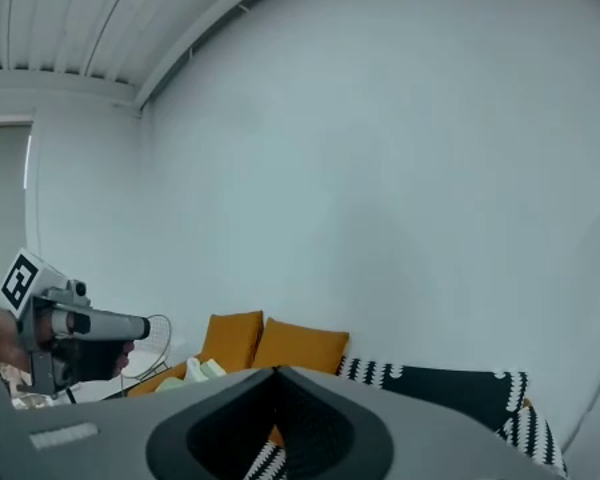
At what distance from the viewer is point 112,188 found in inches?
59.67

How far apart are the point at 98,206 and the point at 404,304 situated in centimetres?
247.8

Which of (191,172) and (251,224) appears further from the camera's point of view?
(191,172)

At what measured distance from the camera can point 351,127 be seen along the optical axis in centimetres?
85.4

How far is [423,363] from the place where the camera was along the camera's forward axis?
71.9cm

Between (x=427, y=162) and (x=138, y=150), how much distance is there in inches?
101.33

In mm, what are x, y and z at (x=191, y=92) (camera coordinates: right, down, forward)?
(-878, -1289, 1414)

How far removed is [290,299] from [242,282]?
35.1 centimetres

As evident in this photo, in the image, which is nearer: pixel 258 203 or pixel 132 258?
pixel 258 203

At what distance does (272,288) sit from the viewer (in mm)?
1085

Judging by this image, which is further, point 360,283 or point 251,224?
point 251,224

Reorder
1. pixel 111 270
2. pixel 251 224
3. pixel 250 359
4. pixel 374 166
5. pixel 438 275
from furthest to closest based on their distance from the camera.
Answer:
pixel 111 270 > pixel 251 224 > pixel 250 359 > pixel 374 166 > pixel 438 275

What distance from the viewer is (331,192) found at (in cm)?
92.1

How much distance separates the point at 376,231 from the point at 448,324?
1.604 ft

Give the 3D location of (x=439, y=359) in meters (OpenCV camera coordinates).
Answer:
(0.614, 0.486, 0.687)

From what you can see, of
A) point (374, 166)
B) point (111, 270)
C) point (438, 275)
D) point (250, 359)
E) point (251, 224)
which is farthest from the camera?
point (111, 270)

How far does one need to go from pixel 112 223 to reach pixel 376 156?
7.230 feet

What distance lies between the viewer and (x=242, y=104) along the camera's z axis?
115.3 cm

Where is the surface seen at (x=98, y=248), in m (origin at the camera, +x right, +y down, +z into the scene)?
(-1.829, 0.009, 1.334)

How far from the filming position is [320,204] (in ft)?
3.115

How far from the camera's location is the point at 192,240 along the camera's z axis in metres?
1.415

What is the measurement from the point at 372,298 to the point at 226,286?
3.021ft

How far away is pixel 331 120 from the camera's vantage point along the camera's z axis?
896mm
